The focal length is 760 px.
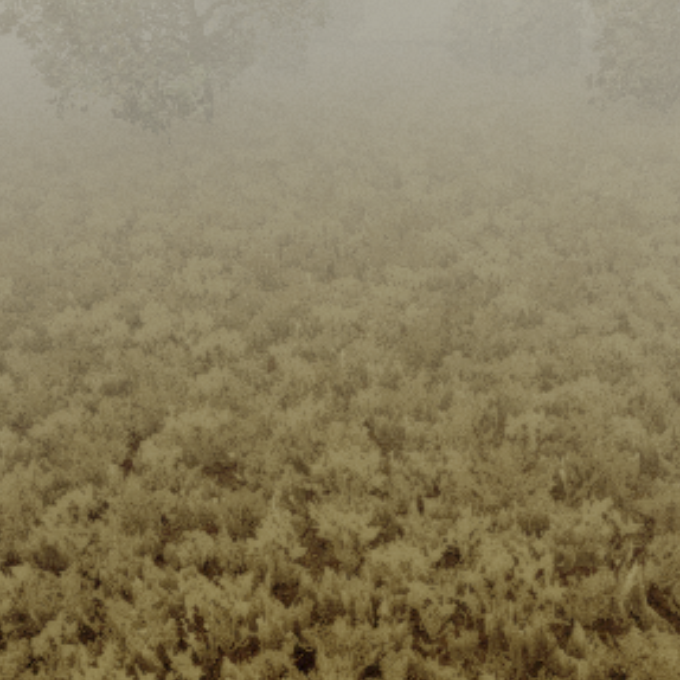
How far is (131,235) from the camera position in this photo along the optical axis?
587 inches

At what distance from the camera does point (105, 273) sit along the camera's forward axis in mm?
12480

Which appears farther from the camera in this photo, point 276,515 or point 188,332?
point 188,332

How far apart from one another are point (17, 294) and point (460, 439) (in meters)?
8.47

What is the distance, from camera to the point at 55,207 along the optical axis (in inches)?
678

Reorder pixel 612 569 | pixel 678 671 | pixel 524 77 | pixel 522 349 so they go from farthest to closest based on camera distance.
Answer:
pixel 524 77 > pixel 522 349 > pixel 612 569 > pixel 678 671

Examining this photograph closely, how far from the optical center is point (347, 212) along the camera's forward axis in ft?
48.3

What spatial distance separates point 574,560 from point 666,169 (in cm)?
1223

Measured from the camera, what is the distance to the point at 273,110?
27810 mm

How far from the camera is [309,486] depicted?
22.4ft

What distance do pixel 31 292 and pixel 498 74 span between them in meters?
24.4

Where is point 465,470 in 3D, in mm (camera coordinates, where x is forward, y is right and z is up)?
(6713, 1092, -1162)

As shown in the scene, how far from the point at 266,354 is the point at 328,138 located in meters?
14.4

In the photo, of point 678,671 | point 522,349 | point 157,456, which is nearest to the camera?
point 678,671

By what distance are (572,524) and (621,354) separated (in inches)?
121

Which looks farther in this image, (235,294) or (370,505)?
(235,294)

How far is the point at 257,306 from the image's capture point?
11.4 m

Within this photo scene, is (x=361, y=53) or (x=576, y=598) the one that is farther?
(x=361, y=53)

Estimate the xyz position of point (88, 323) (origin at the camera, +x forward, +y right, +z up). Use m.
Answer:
(10.31, -3.49, 0.22)

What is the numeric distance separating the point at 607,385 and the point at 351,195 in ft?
27.8

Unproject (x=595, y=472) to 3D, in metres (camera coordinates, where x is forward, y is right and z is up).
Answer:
(6.42, 2.12, -1.12)

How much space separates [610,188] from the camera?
1443 centimetres
